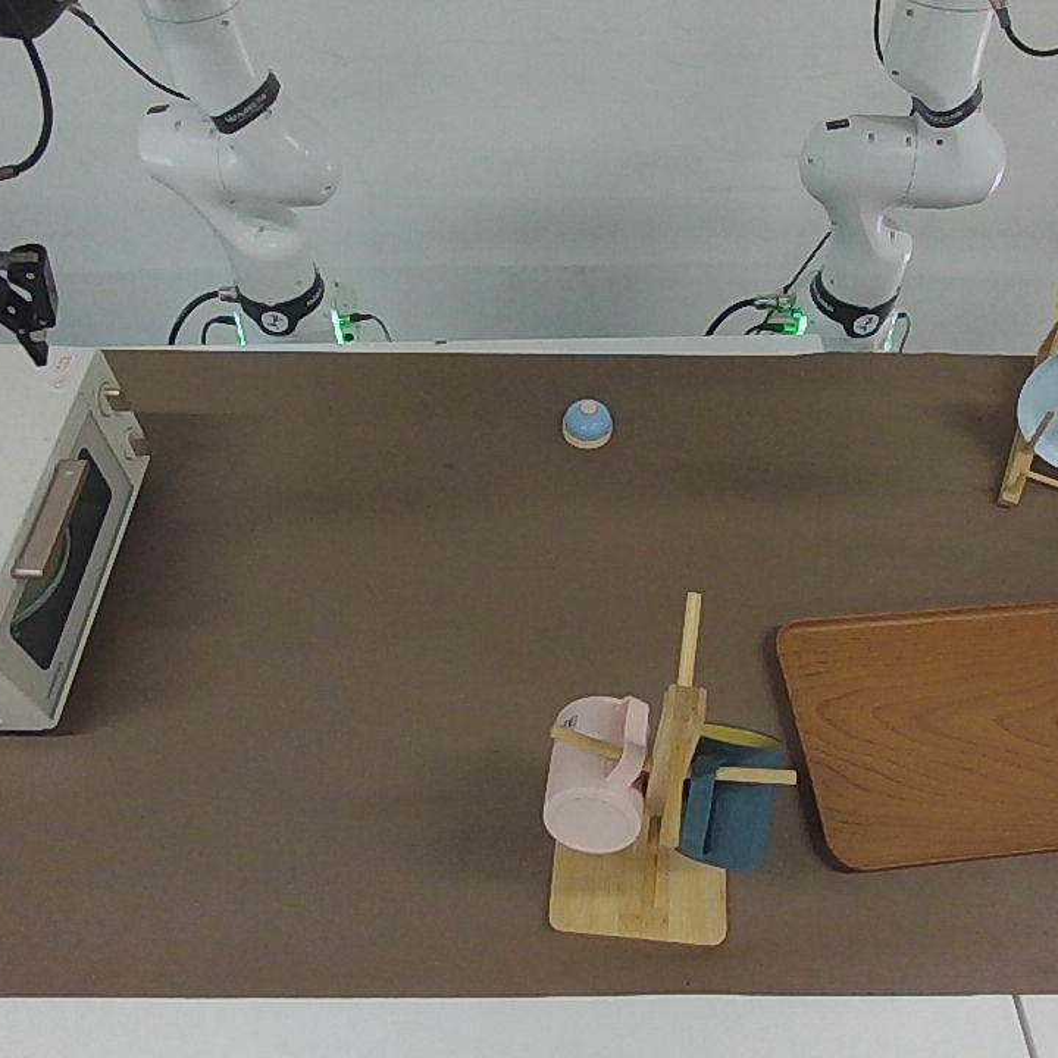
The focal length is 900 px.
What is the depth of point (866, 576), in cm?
104.3
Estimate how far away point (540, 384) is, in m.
1.215
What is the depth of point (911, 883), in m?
0.845
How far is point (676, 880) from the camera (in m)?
0.835
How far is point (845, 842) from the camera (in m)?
0.858
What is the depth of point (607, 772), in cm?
68.3
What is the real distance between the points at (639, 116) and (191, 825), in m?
1.364
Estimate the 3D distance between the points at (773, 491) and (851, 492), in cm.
9.5
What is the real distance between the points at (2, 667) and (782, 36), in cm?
146.5
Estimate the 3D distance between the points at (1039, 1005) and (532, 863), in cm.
45.9
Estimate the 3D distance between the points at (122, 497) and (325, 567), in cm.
24.1
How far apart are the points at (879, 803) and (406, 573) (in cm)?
55.6
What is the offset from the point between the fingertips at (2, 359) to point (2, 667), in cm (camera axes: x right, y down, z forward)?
-6.1, 25.5, 9.9
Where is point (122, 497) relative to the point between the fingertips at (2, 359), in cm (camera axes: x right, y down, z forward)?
-6.6, 9.6, 32.6
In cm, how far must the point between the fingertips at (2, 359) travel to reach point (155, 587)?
37.3
